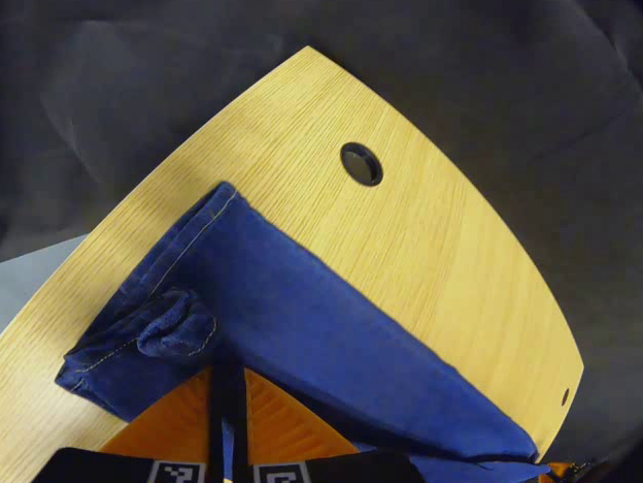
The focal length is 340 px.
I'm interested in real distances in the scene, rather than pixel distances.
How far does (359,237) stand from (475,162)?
0.786 feet

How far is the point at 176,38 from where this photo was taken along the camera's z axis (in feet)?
1.15

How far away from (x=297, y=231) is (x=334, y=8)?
30.2 centimetres

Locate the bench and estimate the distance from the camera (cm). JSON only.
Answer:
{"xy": [446, 245], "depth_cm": 42.7}

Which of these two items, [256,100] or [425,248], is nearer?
[256,100]

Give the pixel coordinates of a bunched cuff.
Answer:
[146,337]

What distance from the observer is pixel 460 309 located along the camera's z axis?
411 mm

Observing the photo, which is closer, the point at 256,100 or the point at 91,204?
the point at 256,100

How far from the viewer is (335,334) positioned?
0.946 ft

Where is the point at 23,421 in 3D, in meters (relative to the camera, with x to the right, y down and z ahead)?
(-0.194, 0.154, 0.126)

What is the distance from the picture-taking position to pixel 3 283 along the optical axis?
1.963 ft

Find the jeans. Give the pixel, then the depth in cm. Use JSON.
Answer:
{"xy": [312, 337], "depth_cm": 27.6}

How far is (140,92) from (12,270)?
2.390ft

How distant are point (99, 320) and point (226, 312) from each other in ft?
0.31

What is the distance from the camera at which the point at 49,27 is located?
0.789ft

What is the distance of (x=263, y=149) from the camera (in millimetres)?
310

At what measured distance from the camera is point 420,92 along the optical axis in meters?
0.38

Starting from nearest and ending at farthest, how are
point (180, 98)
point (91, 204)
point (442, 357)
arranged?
point (442, 357)
point (180, 98)
point (91, 204)

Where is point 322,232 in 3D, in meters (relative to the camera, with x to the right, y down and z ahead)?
(0.001, -0.009, 0.318)

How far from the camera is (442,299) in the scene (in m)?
0.39
